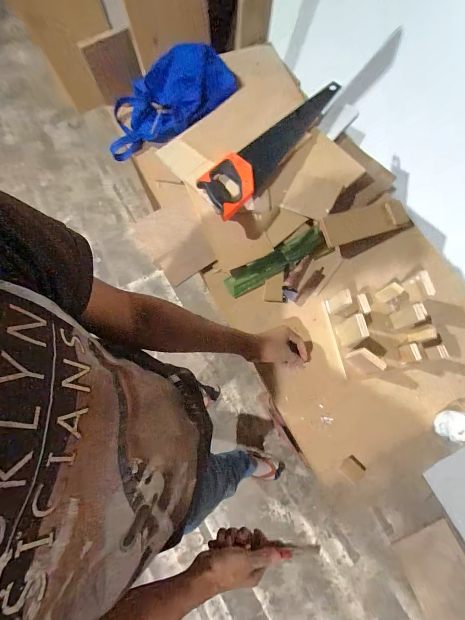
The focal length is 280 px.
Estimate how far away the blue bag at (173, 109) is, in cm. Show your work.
Opposite edges: (110, 150), (221, 58)
Actual size ~ 35.7 cm
Apparent size = sqrt((221 - 110)**2 + (150 - 58)**2) = 144 px
Depth = focal length * actual size / apparent size = 280 * 35.7 / 144 = 69.4 cm
